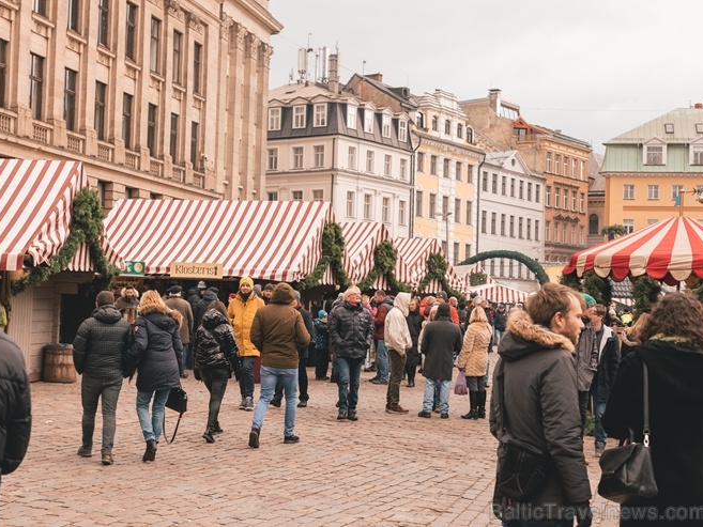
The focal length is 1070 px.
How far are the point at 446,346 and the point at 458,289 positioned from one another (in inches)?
868

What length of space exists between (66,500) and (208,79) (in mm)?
37781

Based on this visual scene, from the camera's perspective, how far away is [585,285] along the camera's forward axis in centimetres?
1686

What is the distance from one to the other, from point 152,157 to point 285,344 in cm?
2929

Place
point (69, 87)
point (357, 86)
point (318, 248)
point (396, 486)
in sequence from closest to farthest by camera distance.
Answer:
point (396, 486)
point (318, 248)
point (69, 87)
point (357, 86)

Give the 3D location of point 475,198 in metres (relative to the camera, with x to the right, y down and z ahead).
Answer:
(9.06, -4.77, 78.41)

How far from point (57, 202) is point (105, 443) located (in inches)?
335

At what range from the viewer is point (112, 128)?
37461 millimetres

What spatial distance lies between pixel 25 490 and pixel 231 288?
1810 cm

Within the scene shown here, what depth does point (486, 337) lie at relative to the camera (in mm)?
16411

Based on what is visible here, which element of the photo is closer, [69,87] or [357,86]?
[69,87]

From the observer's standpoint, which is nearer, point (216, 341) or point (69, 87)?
point (216, 341)

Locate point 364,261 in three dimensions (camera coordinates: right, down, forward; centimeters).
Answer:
(35, -6, 2892)

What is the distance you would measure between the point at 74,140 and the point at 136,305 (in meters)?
14.2

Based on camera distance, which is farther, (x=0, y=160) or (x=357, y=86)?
(x=357, y=86)

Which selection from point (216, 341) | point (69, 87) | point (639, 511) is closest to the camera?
point (639, 511)

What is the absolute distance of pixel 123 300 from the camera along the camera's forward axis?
72.2ft

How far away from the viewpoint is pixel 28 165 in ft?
63.4

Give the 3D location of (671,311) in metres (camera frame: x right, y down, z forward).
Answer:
(1.53, 0.23, 5.15)

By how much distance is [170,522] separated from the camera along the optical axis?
797 cm

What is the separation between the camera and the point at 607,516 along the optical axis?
8.79 metres

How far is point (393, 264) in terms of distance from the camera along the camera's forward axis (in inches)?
1191

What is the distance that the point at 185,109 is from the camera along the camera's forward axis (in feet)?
141
